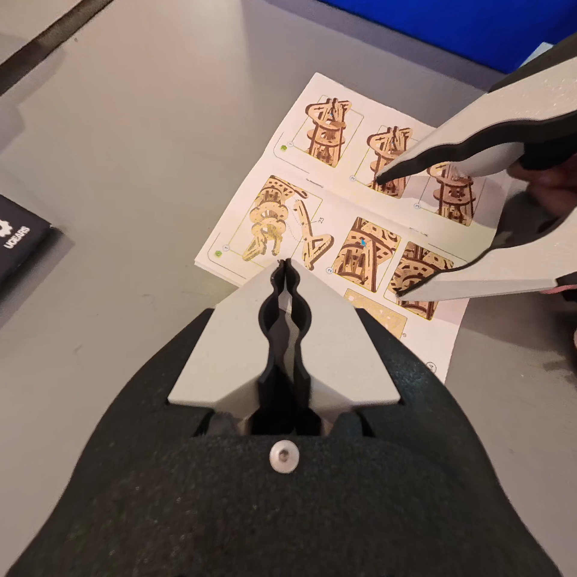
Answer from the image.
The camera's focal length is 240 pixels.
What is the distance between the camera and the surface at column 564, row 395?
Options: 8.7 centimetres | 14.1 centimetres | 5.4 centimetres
14.1 centimetres

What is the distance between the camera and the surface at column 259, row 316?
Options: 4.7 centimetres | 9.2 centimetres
9.2 centimetres

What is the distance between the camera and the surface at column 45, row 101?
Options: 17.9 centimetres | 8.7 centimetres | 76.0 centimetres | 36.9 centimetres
17.9 centimetres

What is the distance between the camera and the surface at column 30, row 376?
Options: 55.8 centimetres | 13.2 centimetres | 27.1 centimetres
13.2 centimetres

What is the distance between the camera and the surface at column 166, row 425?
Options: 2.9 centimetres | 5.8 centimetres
5.8 centimetres

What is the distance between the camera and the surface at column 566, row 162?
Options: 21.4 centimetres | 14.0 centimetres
14.0 centimetres

